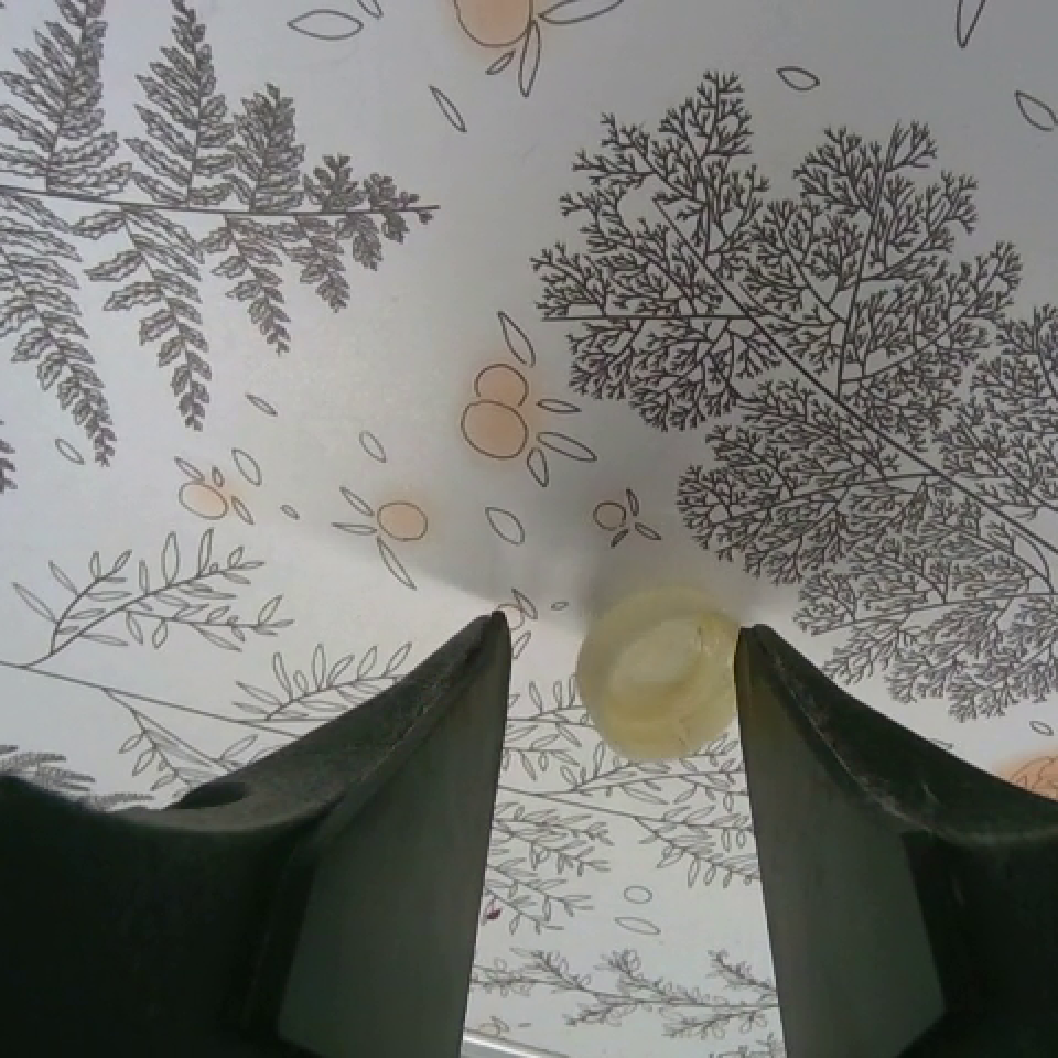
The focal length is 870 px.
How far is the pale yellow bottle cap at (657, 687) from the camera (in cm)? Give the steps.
Physical span: about 3.1 cm
Endpoints: (657, 589), (657, 759)
Apparent span = 759 - 589 = 170 px
Depth = focal length * physical span / apparent span = 870 * 3.1 / 170 = 15.9 cm
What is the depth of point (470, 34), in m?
0.113
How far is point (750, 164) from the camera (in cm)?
12.1
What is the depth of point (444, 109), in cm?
11.8
